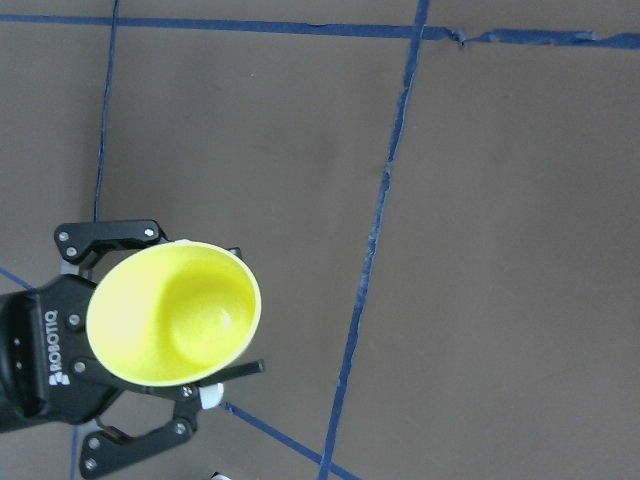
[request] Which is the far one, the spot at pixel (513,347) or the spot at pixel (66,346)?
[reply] the spot at pixel (513,347)
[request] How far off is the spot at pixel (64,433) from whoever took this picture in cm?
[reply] 69.1 centimeters
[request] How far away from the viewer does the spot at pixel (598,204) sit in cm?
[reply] 31.2 centimeters
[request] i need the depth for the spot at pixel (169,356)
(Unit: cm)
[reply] 23.7 centimeters
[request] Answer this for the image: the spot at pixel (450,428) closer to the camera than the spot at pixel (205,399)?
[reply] no
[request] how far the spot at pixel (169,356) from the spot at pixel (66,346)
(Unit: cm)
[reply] 5.0 centimeters
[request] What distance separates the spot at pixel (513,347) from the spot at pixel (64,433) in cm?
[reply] 66.6 centimeters
